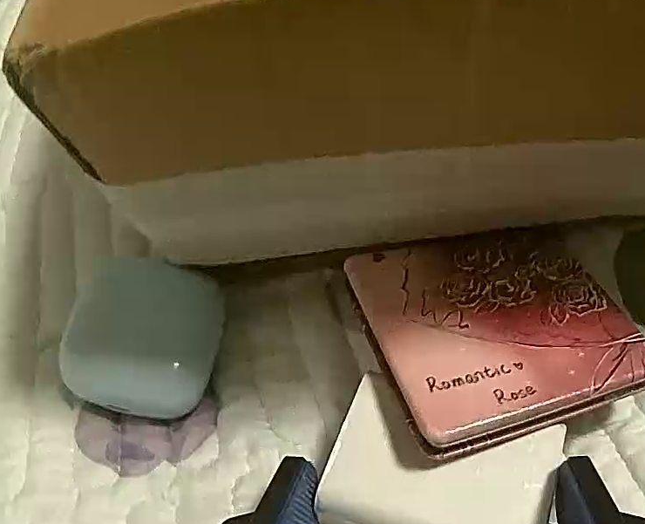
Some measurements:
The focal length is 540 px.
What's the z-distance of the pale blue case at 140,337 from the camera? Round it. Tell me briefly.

Looks like 0.15 metres.

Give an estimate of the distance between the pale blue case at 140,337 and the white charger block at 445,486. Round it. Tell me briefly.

About 0.09 metres apart.

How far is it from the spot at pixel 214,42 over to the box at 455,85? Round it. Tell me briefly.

Roughly 0.04 metres.

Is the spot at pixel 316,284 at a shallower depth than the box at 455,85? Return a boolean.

False

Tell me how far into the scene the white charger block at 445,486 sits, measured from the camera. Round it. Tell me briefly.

Close to 0.11 metres.

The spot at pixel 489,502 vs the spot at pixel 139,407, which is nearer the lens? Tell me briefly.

The spot at pixel 489,502.

